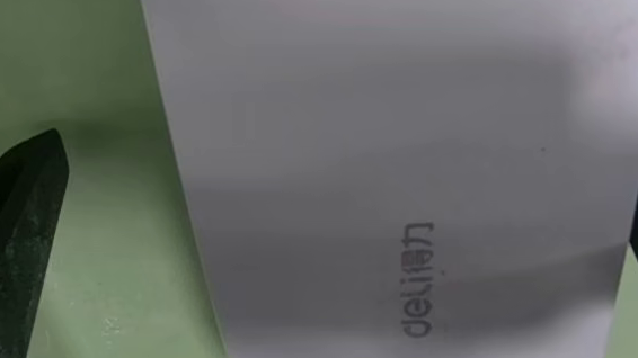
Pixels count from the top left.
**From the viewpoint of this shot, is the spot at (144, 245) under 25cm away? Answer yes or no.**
Yes.

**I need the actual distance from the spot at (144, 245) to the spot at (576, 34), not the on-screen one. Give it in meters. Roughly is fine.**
About 0.09m.

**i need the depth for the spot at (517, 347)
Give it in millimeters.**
About 115mm.

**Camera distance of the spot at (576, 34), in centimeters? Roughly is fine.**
About 9cm.

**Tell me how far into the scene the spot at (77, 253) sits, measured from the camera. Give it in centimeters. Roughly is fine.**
About 14cm.

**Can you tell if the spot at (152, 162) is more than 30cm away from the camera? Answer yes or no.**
No.

